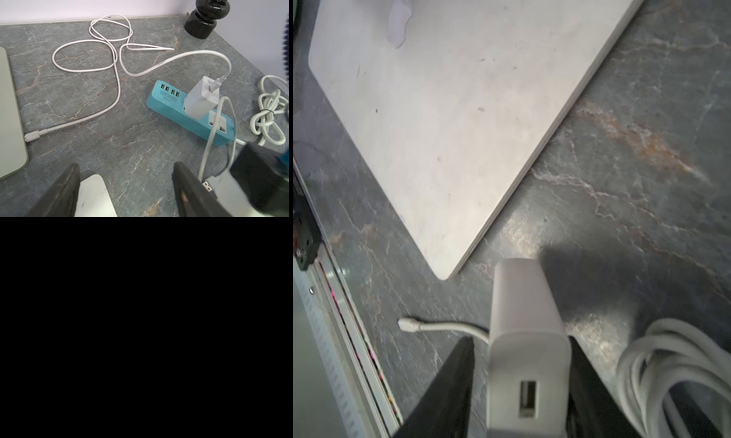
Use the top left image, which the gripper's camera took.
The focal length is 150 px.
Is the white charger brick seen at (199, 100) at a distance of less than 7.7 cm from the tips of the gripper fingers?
no
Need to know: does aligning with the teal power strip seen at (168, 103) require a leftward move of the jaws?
no
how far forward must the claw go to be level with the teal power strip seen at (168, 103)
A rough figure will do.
6 in
